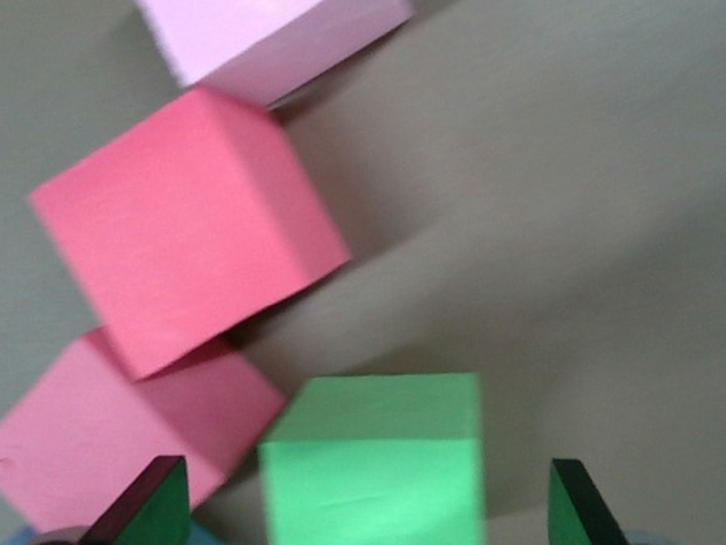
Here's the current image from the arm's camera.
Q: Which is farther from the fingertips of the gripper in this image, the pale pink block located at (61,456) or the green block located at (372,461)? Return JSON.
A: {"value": "pale pink block"}
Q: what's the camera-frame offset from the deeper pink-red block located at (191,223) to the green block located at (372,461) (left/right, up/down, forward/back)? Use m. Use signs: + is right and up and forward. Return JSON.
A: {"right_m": 0.049, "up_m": -0.066, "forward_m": 0.004}
